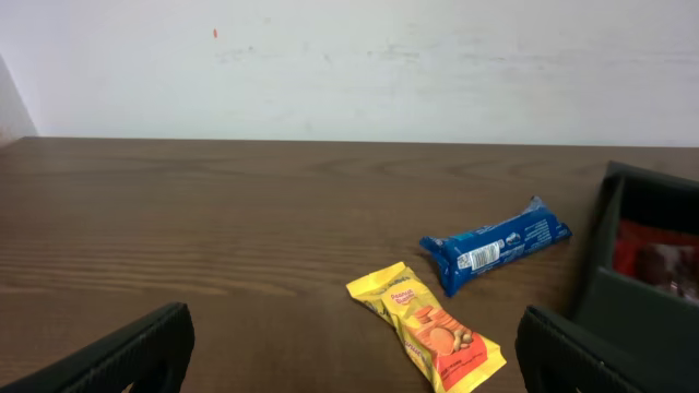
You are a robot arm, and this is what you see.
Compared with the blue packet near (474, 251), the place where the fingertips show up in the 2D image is lower.
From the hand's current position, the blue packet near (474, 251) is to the right.
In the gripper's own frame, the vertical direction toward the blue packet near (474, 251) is down.
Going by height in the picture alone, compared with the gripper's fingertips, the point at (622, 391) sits lower.
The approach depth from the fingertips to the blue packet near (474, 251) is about 19.0 centimetres.
